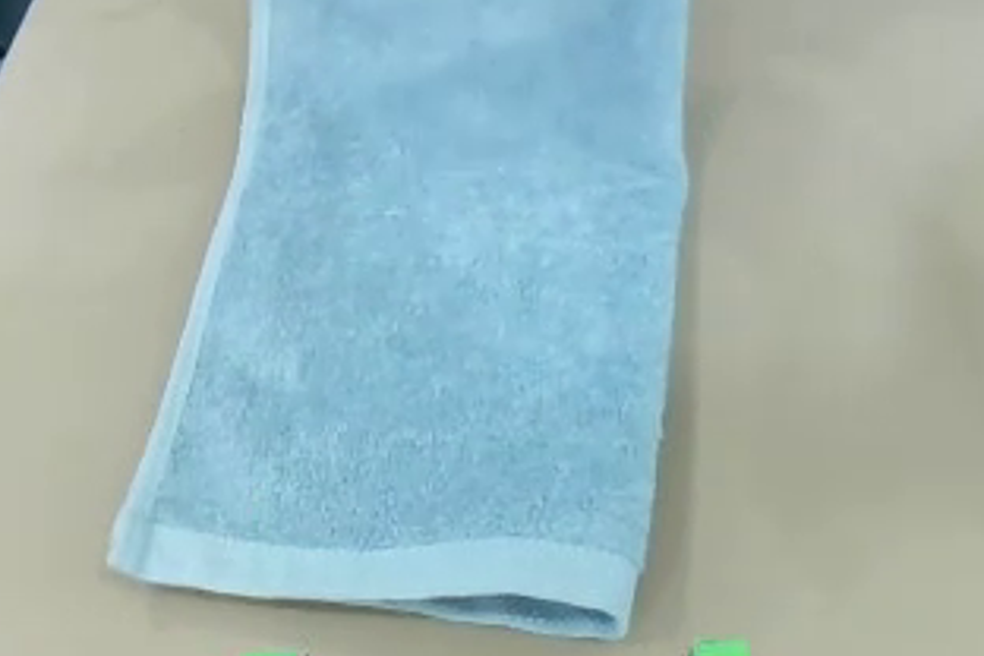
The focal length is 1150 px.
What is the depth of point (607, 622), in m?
0.342
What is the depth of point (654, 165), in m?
0.430
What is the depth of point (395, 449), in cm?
37.3
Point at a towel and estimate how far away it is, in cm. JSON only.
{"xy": [417, 395], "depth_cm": 38.3}
